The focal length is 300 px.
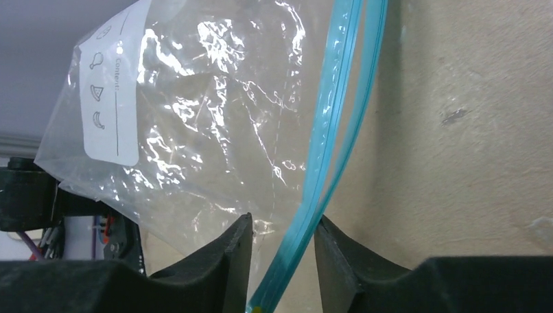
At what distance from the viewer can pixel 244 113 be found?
0.23 m

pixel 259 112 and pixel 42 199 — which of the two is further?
pixel 42 199

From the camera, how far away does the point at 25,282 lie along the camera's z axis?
0.03m

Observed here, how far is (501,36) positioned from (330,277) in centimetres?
12.3

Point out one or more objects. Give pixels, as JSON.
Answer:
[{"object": "zipper", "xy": [334, 131]}]

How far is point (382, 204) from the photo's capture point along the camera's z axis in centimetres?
15.2

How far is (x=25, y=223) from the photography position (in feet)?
1.16

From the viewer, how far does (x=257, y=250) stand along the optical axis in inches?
8.43

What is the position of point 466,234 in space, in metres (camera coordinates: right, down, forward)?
(0.081, 0.033, 0.123)

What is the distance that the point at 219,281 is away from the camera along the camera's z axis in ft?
0.19

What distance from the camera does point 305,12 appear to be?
0.20m

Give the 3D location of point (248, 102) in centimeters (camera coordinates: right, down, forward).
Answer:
(-2.1, -4.0, 22.7)

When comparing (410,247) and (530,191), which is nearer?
(530,191)

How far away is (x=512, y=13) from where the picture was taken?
0.387 ft

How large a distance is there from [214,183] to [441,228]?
0.576 feet

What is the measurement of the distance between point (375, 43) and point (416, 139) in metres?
0.06

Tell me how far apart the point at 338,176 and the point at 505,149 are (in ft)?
0.26
